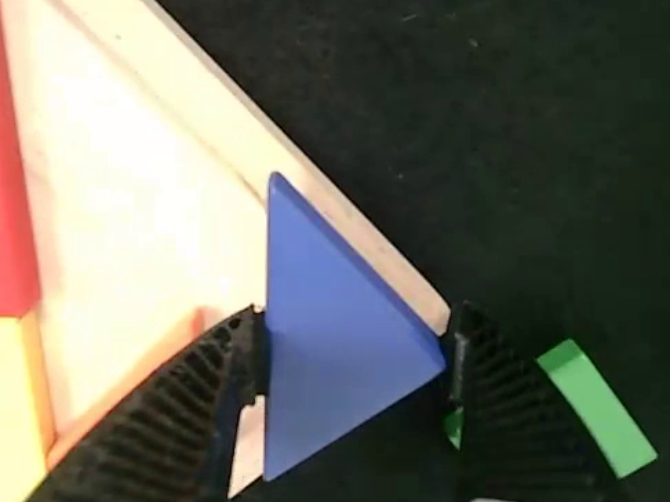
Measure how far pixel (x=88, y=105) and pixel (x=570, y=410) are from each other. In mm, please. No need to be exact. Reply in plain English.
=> Straight line: 98 millimetres.
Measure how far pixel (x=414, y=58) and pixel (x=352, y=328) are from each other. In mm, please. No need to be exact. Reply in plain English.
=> Straight line: 53 millimetres.
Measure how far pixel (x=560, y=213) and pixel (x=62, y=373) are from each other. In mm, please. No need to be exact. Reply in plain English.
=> Straight line: 112 millimetres.
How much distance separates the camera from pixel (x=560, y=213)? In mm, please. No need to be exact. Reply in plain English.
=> Depth: 133 millimetres.
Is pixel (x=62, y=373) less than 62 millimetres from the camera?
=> no
